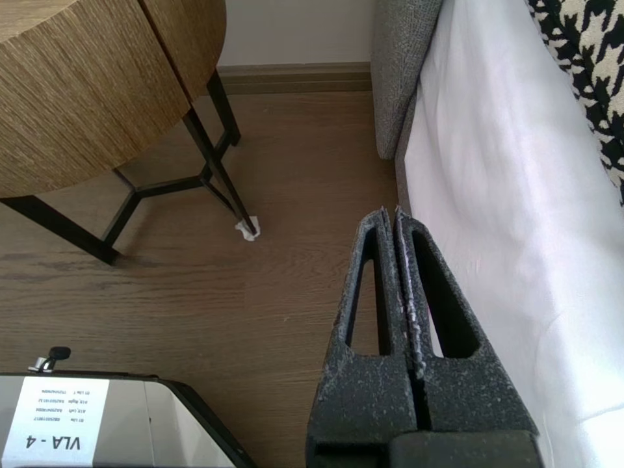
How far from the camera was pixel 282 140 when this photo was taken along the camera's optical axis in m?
0.990

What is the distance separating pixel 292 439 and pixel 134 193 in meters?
0.551

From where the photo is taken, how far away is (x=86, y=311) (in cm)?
83.1

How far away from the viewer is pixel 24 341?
2.661ft

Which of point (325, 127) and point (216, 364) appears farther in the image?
point (325, 127)

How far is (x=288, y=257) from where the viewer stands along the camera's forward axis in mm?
854

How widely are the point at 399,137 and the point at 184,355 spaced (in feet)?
1.796

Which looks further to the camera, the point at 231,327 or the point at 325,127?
the point at 325,127

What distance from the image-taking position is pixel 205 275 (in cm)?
84.9

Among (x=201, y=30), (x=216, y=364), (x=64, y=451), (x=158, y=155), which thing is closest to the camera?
(x=201, y=30)

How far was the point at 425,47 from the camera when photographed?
15.51 inches

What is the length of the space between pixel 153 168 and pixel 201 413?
60.5 cm

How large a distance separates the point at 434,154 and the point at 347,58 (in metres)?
0.770

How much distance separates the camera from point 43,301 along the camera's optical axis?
2.760 ft

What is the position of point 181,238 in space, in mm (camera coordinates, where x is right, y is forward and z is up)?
(-265, 883, -10)

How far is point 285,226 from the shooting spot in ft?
2.896

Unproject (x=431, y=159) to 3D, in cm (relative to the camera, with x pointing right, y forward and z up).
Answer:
(9.8, 33.6, 6.1)

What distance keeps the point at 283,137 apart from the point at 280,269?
33.1cm

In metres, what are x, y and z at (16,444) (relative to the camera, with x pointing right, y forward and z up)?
(-0.334, 0.503, -0.239)

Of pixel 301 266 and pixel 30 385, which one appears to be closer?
pixel 30 385

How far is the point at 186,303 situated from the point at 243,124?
0.449 m

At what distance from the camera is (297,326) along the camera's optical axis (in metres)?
0.798

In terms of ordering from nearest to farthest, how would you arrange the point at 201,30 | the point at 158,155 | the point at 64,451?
the point at 201,30
the point at 64,451
the point at 158,155
